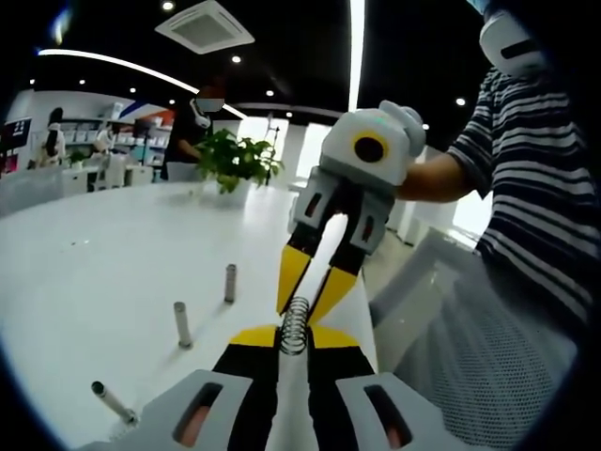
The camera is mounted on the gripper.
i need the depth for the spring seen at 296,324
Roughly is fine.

Around 0.1 meters.

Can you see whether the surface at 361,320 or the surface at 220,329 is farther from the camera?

The surface at 361,320.

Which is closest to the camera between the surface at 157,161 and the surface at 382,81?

That's the surface at 382,81.

